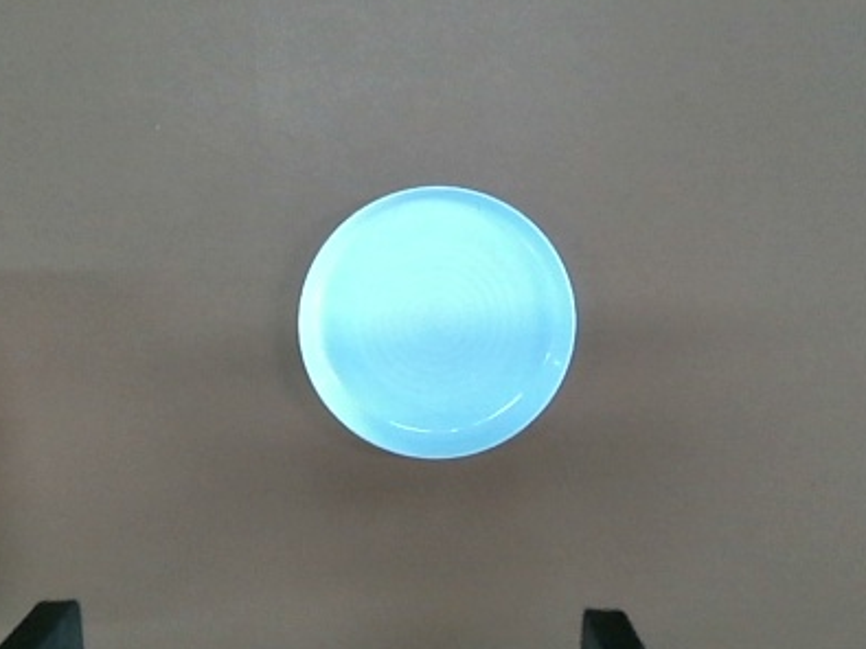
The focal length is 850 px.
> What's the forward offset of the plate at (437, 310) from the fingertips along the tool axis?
421 mm.
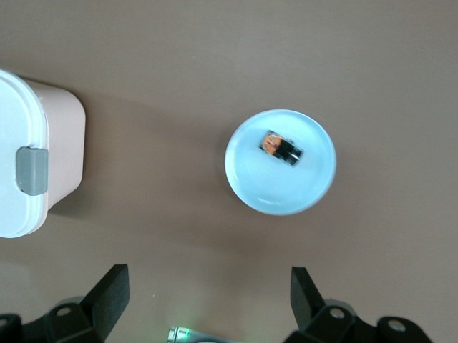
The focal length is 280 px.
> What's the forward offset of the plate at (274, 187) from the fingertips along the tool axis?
340 mm.
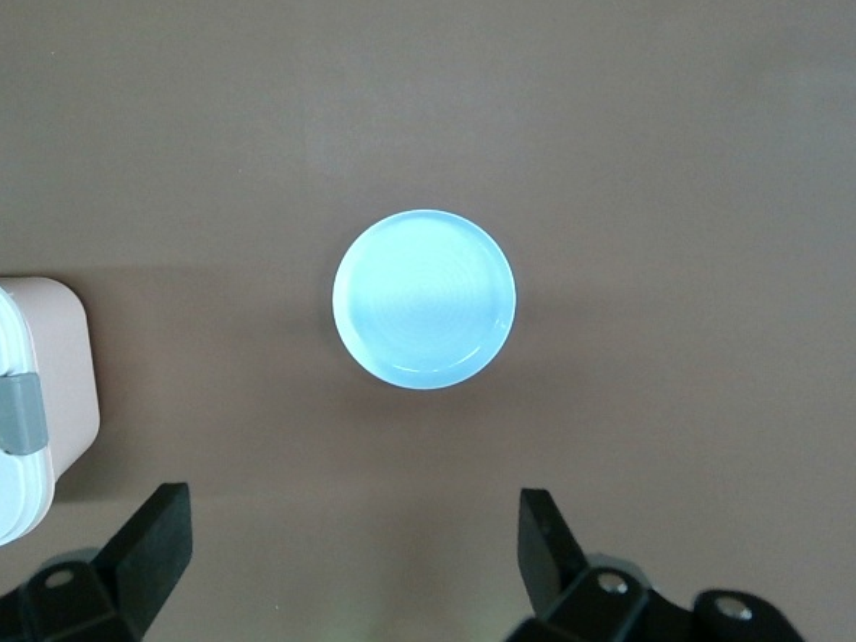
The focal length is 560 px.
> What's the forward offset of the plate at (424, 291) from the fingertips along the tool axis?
421 mm.
